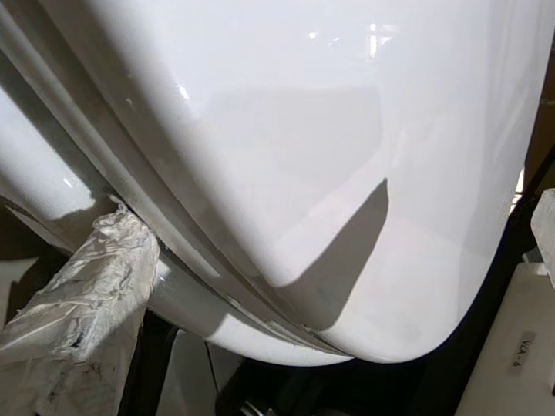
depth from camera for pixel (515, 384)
around 304 mm
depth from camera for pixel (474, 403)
around 308 mm
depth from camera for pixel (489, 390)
around 309 mm
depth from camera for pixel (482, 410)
around 303 mm
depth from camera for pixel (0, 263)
around 504 mm
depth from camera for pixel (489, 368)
around 318 mm
